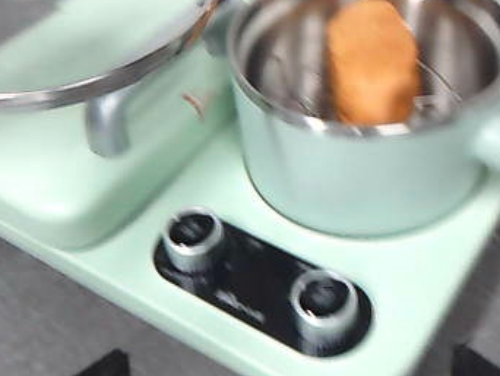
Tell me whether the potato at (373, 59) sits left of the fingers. No
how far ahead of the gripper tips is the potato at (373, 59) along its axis 0.258 m
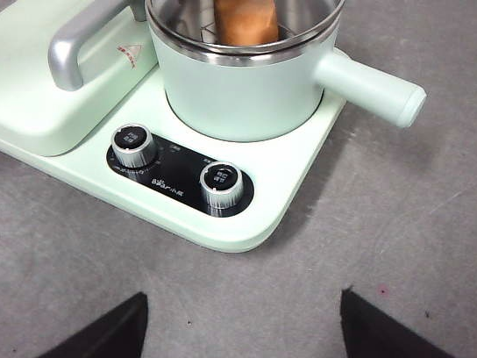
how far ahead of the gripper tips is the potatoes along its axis 0.246 m
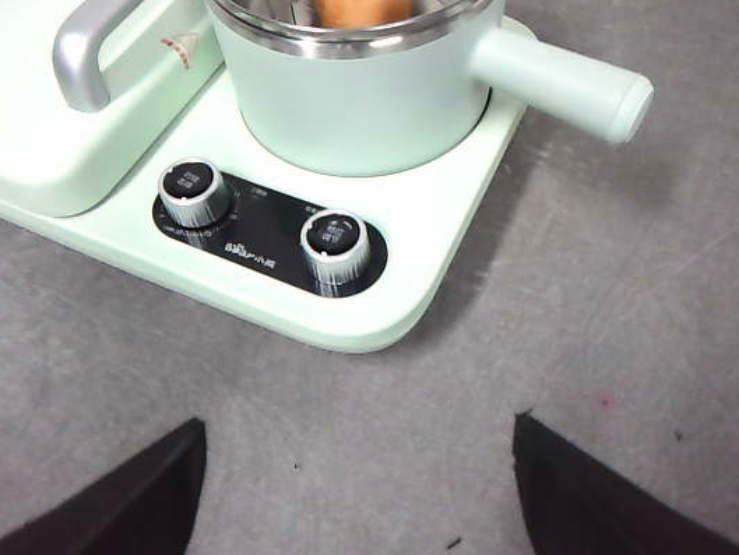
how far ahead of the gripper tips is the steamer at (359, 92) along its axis 0.207 m
